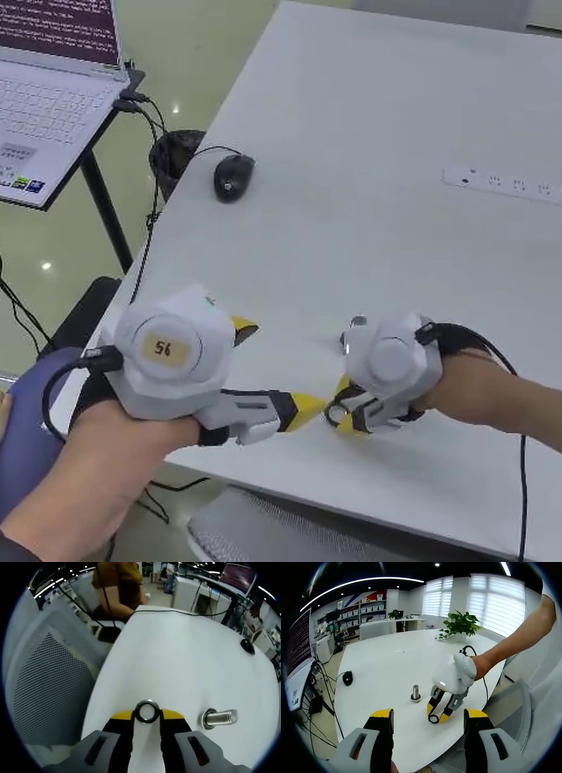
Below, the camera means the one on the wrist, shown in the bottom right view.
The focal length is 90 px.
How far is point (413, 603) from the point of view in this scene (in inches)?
153.17

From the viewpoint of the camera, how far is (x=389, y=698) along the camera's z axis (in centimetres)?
30.8

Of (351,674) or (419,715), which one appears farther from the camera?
(351,674)

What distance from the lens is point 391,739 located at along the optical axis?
6.9 cm

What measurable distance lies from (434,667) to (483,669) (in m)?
0.323

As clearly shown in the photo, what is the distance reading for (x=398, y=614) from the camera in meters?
2.702

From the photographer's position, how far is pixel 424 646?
73.9 centimetres

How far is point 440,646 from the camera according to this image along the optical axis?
0.777 meters

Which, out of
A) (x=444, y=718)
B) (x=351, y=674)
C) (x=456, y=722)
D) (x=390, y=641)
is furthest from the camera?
(x=390, y=641)

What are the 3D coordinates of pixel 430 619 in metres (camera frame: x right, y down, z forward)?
(0.157, -2.034, 3.395)

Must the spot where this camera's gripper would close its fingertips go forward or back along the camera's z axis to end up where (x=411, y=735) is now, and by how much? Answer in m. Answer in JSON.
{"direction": "forward", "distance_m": 0.094}

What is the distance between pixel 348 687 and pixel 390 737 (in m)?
0.399

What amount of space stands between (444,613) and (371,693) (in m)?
3.397

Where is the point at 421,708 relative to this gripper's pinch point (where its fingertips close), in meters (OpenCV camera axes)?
(-0.021, 0.070, 0.174)

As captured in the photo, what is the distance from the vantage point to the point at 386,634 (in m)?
1.006

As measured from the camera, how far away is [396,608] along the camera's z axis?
3735 millimetres

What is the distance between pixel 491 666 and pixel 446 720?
0.672 ft

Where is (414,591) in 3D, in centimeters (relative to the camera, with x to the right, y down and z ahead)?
(-65.0, -409.8, 356.9)

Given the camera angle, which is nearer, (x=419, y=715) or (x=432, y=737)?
(x=432, y=737)

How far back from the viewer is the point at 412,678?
407 millimetres

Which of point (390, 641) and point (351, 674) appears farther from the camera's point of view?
point (390, 641)

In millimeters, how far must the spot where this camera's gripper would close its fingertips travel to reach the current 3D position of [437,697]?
129

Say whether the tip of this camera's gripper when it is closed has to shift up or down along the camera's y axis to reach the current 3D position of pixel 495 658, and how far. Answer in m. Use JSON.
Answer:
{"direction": "up", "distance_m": 0.086}

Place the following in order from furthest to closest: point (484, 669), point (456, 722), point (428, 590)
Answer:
point (428, 590)
point (456, 722)
point (484, 669)

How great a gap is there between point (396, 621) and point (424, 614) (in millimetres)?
1704

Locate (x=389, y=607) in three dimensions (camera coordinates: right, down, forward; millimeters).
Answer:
(-1824, -3036, 3517)

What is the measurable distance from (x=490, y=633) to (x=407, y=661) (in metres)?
2.394
